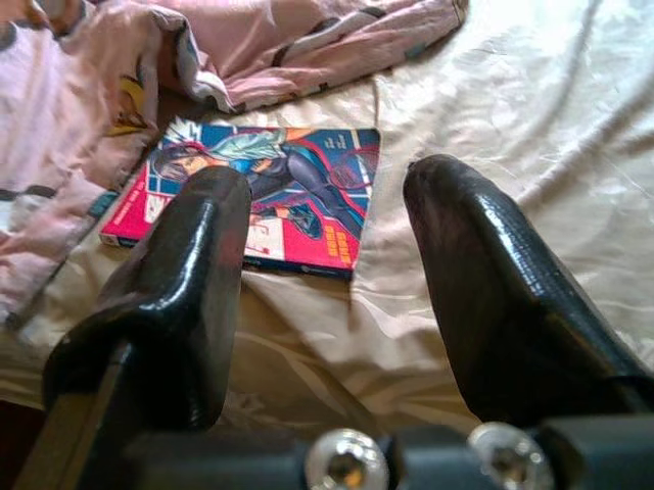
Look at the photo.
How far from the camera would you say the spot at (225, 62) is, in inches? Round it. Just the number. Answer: 17
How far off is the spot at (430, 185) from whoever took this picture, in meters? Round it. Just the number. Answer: 0.08
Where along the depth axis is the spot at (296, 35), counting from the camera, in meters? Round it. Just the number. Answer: 0.44
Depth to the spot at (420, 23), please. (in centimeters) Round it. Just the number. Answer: 45
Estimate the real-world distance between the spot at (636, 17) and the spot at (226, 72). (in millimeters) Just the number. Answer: 476
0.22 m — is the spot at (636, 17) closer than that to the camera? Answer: No.
